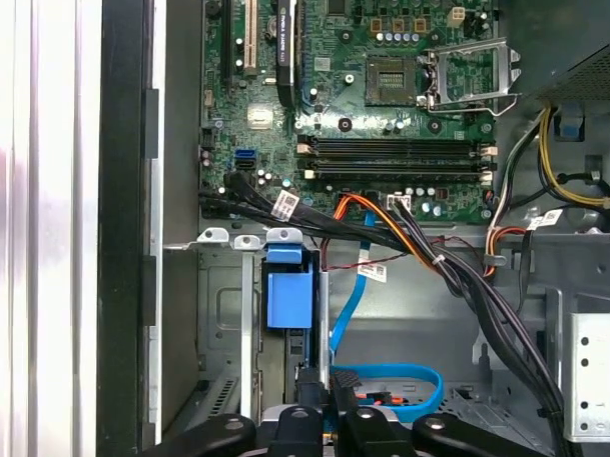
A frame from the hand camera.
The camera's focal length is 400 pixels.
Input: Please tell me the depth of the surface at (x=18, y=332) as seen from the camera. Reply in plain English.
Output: I'd estimate 0.35 m.
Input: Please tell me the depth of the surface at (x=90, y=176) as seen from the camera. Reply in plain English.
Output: I'd estimate 0.35 m.
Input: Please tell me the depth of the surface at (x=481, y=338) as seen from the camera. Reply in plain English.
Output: I'd estimate 0.29 m.
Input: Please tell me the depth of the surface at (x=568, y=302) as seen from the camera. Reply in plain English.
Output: I'd estimate 0.24 m.
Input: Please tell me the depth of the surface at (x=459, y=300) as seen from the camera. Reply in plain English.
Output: I'd estimate 0.35 m.
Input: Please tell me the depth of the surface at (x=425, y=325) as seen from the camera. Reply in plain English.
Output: I'd estimate 0.35 m.
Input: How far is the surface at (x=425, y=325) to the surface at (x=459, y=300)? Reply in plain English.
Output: Around 0.04 m.
